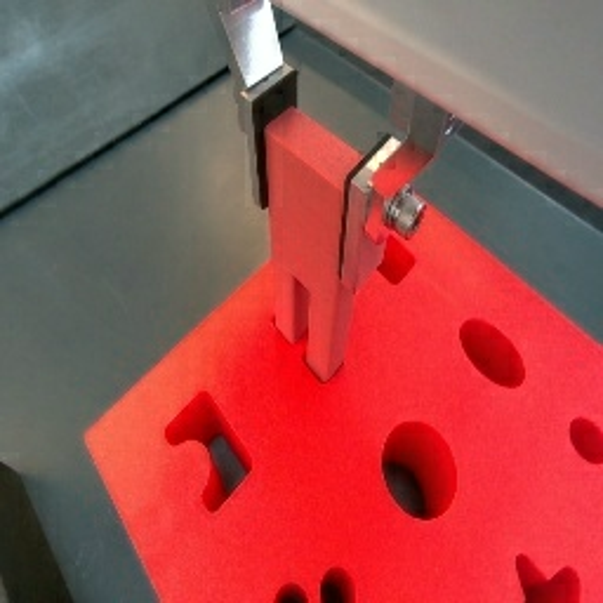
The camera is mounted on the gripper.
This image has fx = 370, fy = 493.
From the camera, how far is the spot at (305,48)? [meters] Answer in JSON.
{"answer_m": 0.430}
Give the depth of the spot at (366,378) relative to the camera. [meters] Answer in JSON.
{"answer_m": 0.193}
How far back from the lens is the spot at (257,154)? [meters] Answer in JSON.
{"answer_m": 0.134}
Is the spot at (302,418) set back farther from the camera than the spot at (69,444)? Answer in JSON.
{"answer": false}
